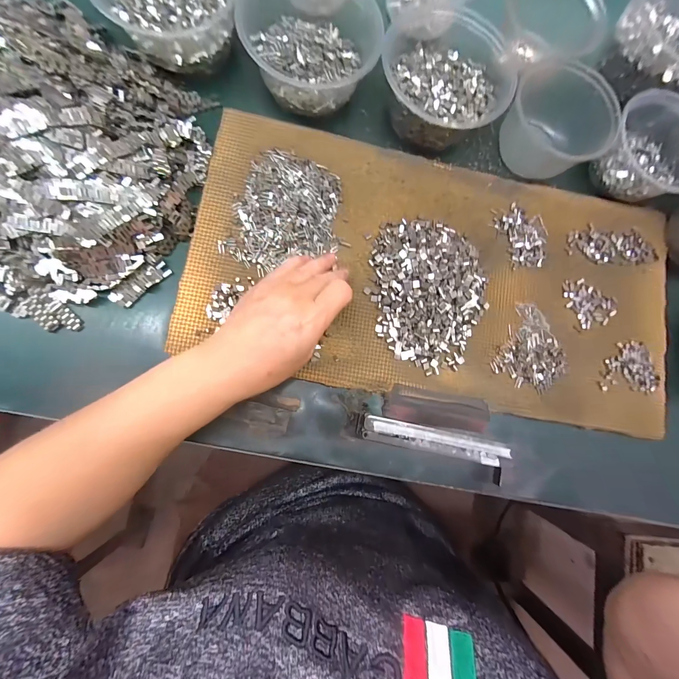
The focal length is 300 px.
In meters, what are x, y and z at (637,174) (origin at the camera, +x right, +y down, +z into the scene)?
(0.341, -0.189, 0.346)

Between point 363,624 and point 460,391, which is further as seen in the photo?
point 460,391

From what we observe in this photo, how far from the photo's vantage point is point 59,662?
160 millimetres

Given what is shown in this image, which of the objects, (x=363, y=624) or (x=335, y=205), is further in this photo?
(x=335, y=205)

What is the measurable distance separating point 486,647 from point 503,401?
0.658 ft

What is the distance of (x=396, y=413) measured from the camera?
30.0 centimetres

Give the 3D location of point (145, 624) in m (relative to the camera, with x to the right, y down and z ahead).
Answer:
(-0.116, 0.170, 0.181)

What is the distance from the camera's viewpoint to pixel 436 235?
317 mm

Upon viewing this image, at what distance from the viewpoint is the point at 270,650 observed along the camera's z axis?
155 millimetres

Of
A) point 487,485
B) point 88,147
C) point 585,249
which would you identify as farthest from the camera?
point 585,249

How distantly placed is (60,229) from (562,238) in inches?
19.75

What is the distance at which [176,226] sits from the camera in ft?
0.957

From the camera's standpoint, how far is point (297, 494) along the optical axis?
34.4 cm

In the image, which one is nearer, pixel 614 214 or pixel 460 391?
pixel 460 391

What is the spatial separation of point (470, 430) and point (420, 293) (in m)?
0.151

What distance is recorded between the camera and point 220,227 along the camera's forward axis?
0.302 meters

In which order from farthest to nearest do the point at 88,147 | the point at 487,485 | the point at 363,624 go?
the point at 487,485, the point at 88,147, the point at 363,624

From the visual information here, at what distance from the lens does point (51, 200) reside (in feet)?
0.806

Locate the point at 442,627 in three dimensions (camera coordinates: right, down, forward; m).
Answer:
(0.063, 0.178, 0.187)

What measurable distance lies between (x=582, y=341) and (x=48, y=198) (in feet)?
1.703

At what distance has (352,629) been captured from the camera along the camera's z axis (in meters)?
0.178

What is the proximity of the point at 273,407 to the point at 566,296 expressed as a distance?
0.338 meters

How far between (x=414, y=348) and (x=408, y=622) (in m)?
0.207
